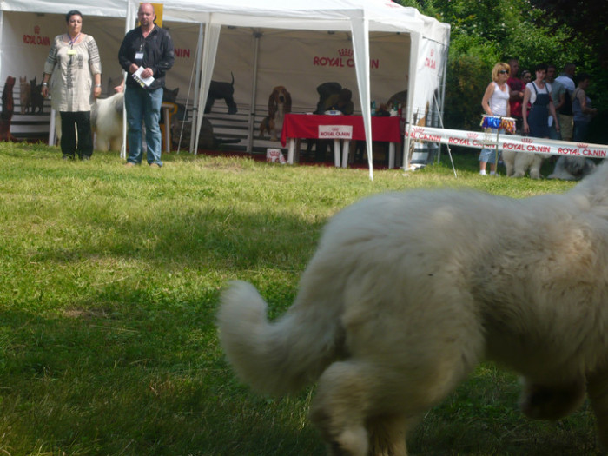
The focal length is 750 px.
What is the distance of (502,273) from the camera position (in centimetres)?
258

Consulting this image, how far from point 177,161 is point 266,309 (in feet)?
36.0

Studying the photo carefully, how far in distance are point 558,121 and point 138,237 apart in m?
12.9

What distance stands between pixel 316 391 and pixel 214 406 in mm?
908

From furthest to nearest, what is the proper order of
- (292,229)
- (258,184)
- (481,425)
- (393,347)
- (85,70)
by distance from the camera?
(85,70) → (258,184) → (292,229) → (481,425) → (393,347)

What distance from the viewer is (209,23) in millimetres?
14953

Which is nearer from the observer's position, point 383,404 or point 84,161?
point 383,404

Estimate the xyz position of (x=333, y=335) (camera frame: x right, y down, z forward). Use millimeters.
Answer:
(106, 392, 2736)

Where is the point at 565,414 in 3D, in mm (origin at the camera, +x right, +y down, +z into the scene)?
(1160, 830, 3338)

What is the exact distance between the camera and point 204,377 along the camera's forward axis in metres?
3.75

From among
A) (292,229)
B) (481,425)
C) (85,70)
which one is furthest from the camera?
(85,70)

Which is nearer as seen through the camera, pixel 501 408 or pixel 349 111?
pixel 501 408

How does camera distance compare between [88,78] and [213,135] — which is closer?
[88,78]

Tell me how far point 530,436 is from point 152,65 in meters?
9.56

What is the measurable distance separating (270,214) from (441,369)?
5.36 meters

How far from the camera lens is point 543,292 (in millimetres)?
2594

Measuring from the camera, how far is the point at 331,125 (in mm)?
15117

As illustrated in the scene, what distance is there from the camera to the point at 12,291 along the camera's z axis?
15.6 feet

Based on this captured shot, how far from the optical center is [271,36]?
18.6 m

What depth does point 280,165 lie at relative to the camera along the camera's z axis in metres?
14.2

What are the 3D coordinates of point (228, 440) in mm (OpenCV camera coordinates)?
(-314, 879, 3104)

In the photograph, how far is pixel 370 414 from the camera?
2.62 metres

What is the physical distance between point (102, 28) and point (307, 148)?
6151 mm
